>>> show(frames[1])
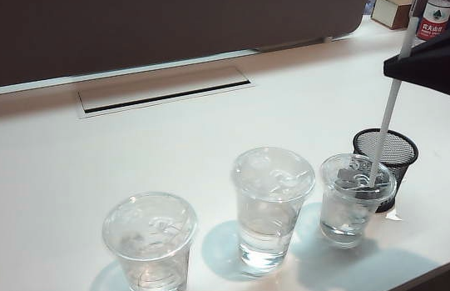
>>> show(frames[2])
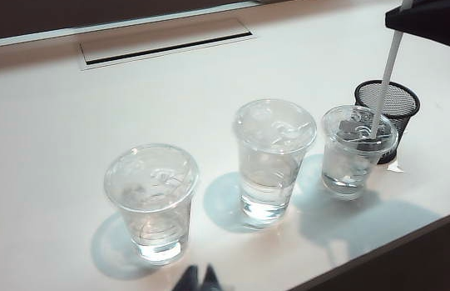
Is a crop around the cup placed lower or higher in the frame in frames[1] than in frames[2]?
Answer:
Lower
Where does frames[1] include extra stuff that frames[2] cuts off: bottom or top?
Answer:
Top
